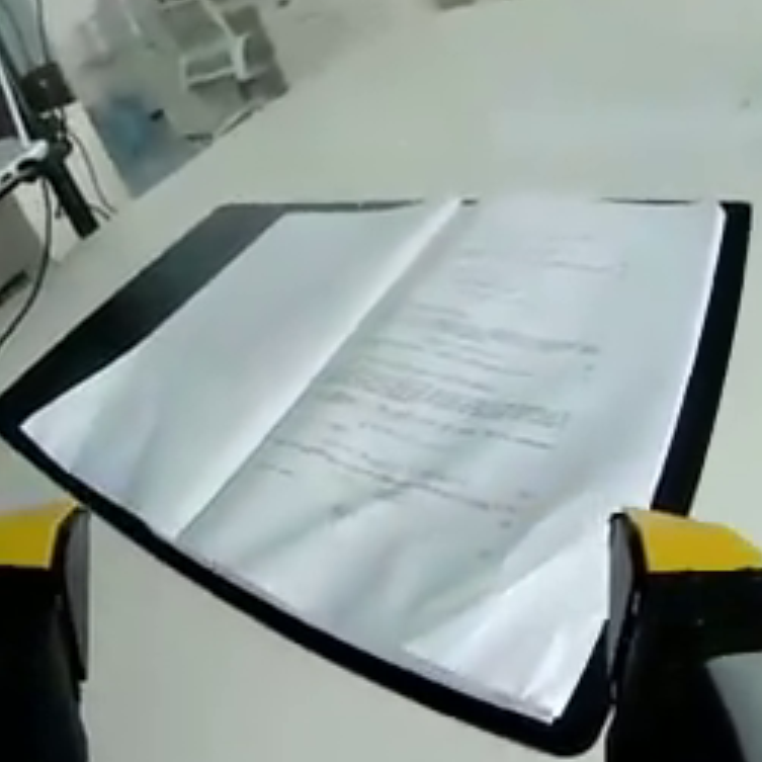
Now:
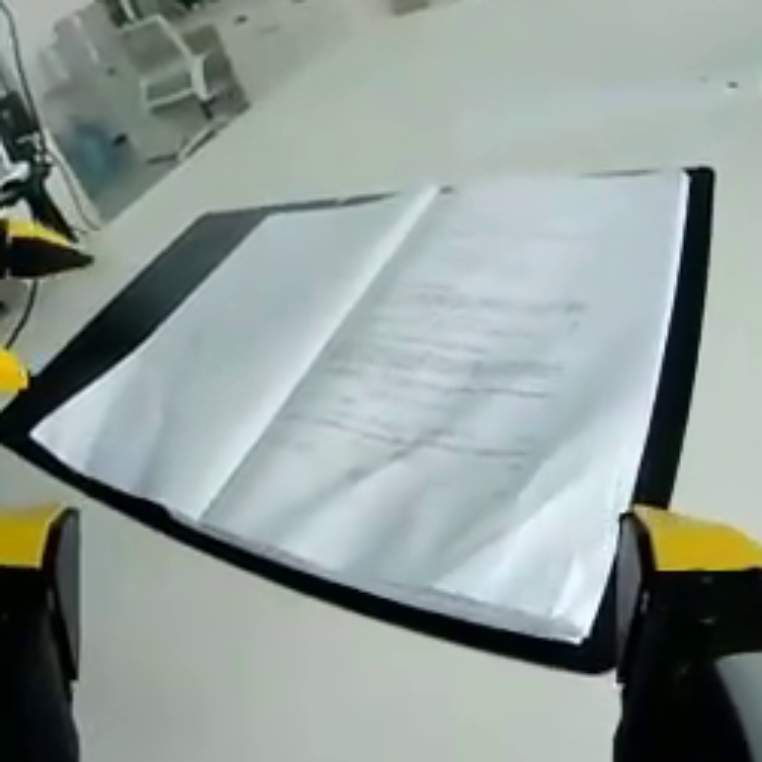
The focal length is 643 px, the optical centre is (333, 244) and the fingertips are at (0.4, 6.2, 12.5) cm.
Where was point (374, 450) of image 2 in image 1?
[361, 486]
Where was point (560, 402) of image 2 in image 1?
[562, 454]
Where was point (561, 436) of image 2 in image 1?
[558, 494]
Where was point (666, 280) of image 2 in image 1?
[690, 326]
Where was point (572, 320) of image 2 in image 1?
[584, 362]
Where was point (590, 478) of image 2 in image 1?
[585, 543]
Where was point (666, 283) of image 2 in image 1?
[690, 329]
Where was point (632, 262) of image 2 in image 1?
[655, 302]
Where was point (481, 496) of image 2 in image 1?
[465, 553]
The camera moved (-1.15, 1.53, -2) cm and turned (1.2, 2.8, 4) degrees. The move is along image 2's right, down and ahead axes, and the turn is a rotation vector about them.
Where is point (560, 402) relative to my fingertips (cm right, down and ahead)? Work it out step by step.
In image 1: (562, 454)
Lens distortion: too large to triangulate
Estimated depth: about 25.6 cm
Right of the camera: about 9.6 cm
Down from the camera: about 6.7 cm
From the fingertips = (right, down, depth) - fingertips = (9.6, 6.7, 25.6) - (0.4, 6.2, 12.5) = (9.2, 0.5, 13.1) cm
Between the fingers? no
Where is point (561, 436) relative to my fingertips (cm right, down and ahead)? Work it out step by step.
In image 1: (558, 494)
Lens distortion: too large to triangulate
Estimated depth: about 23.9 cm
Right of the camera: about 9.1 cm
Down from the camera: about 7.7 cm
From the fingertips = (right, down, depth) - fingertips = (9.1, 7.7, 23.9) - (0.4, 6.2, 12.5) = (8.7, 1.5, 11.4) cm
Between the fingers? no
